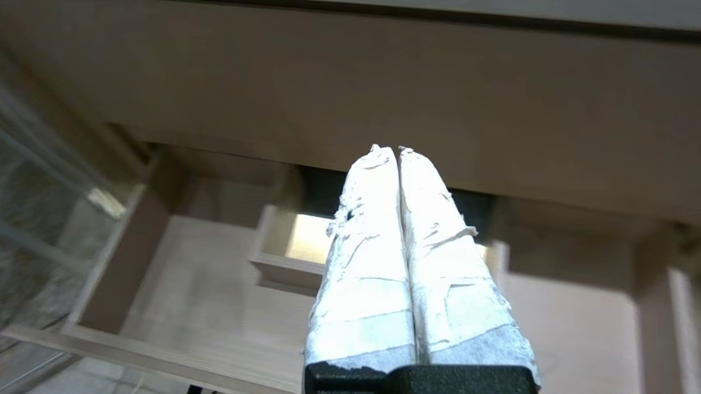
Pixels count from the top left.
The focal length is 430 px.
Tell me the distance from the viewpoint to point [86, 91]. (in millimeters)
633 millimeters
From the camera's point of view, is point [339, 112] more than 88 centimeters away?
no
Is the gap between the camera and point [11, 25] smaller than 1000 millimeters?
yes
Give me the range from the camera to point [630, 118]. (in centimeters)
43.8 centimeters
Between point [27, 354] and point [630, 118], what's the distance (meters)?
1.227 meters
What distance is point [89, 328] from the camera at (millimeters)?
670 millimeters
